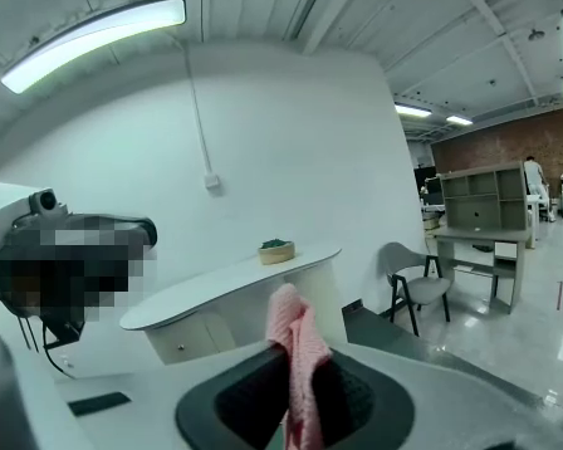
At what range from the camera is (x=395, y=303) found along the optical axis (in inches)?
52.74

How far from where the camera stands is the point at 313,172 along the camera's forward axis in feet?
4.761

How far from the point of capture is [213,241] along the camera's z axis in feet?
4.124

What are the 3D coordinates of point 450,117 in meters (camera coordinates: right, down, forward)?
(3.528, -2.430, 2.908)

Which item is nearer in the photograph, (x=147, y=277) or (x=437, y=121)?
(x=147, y=277)

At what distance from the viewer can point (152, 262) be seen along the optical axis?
114.8cm

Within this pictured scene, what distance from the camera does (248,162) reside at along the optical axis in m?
1.326

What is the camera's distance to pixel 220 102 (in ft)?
4.196

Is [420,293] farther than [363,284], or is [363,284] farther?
[363,284]

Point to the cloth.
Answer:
(299, 375)

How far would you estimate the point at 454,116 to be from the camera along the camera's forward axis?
9.317 ft

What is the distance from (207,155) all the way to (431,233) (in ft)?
13.732

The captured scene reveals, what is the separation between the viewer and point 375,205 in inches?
63.25

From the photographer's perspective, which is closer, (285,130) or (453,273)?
(285,130)

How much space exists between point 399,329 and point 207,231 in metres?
1.537

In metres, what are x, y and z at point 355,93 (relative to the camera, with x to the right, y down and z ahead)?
(0.681, -1.292, 1.582)

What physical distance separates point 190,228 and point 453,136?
6.887m

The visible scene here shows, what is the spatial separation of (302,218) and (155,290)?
1180mm
